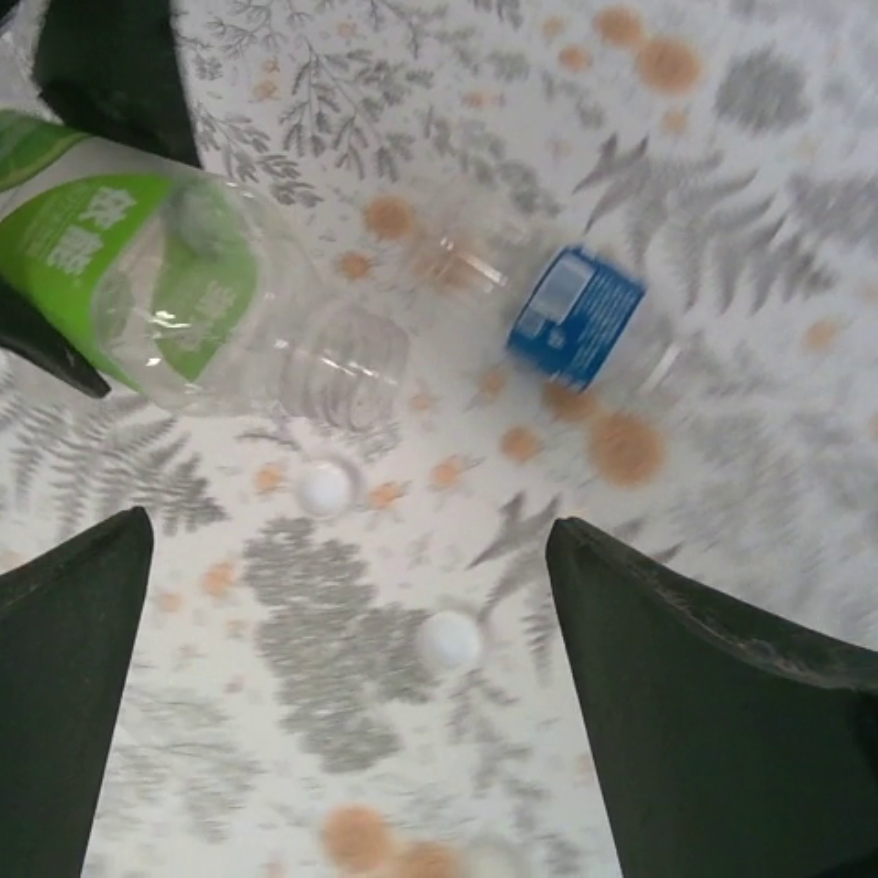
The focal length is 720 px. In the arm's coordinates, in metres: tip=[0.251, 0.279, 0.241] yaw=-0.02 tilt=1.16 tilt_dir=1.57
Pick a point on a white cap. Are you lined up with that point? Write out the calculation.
White cap: at (449, 644)
Where the gripper would land, going straight down: (369, 600)
Offset right in the image ≈ 0.039 m
Offset up in the image ≈ -0.021 m
Image right, in the arm's axes = (cos(yaw), sin(yaw)) = (cos(-0.02), sin(-0.02)) = (1.000, -0.020)
Image up, in the arm's axes = (-sin(yaw), cos(yaw)) = (0.020, 1.000)
Move = offset right × image right + offset up × image up = 0.039 × (1.000, -0.020) + (-0.021) × (0.020, 1.000) = (0.039, -0.022) m
Goal = tip + move = (0.251, 0.279) + (0.039, -0.022) = (0.290, 0.257) m
Length of the move = √(0.039² + (-0.022)²) = 0.045 m
Lined up (within 0.02 m)? 0.045 ≥ 0.02, so no
